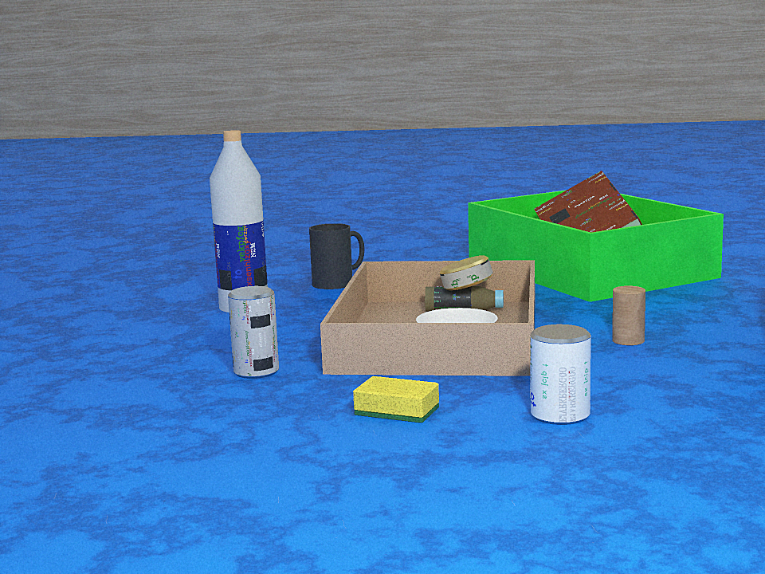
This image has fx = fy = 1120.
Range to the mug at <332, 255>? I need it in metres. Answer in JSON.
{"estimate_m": 2.07}

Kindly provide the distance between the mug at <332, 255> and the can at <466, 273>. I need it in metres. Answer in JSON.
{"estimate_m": 0.35}

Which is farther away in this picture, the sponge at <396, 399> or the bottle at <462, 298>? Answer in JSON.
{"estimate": "bottle"}

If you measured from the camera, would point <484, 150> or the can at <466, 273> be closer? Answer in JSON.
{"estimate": "can at <466, 273>"}

